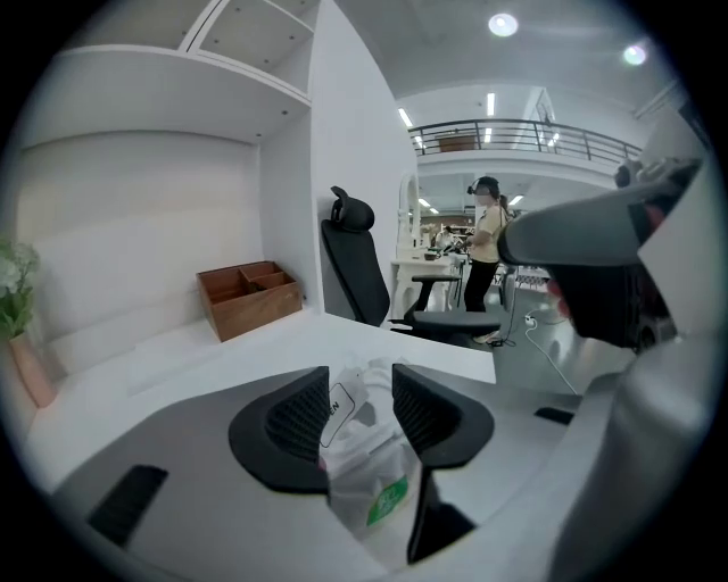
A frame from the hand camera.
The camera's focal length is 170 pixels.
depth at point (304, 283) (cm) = 41.6
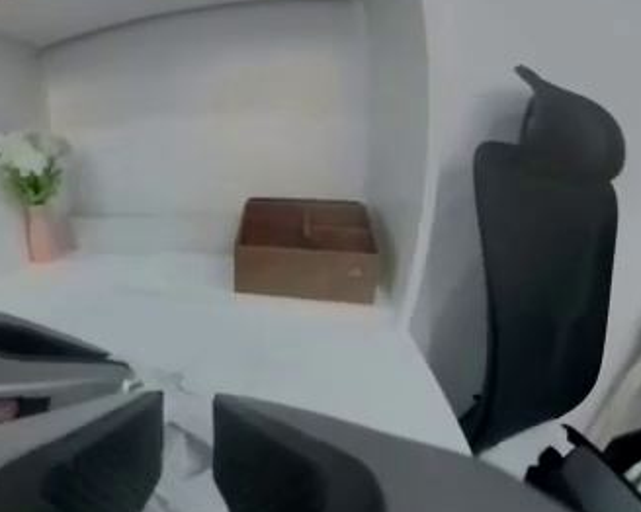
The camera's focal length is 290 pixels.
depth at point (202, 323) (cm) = 34.1
